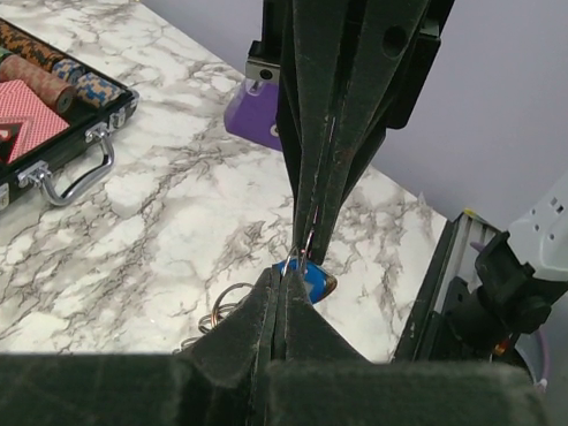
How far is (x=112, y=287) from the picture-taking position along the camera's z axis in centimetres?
39.8

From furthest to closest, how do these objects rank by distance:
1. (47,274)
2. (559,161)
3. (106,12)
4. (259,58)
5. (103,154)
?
(106,12)
(559,161)
(103,154)
(47,274)
(259,58)

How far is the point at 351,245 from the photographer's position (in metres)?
0.586

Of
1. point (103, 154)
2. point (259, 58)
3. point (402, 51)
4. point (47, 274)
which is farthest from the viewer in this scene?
point (103, 154)

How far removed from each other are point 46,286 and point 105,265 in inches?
2.05

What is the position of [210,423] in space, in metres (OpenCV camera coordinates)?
(-0.008, 0.023, 0.049)

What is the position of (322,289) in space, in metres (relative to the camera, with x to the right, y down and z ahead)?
(0.014, 0.029, 0.167)

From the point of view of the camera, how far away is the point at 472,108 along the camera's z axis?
71.4 centimetres

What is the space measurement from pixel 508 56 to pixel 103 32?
62.0 cm

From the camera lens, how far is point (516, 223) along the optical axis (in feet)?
1.493

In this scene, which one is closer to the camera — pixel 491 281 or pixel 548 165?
pixel 491 281

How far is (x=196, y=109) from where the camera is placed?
2.184 ft

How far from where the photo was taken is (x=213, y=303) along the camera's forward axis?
1.412ft

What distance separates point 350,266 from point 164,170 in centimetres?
25.2

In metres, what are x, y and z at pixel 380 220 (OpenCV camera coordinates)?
(0.143, 0.011, 0.659)

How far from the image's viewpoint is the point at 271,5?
18.2 centimetres

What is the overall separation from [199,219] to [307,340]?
0.429 m

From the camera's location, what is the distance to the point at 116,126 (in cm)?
52.3

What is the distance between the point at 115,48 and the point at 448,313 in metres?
0.610

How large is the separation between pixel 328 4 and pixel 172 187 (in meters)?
0.408

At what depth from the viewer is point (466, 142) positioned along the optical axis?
74.1 centimetres
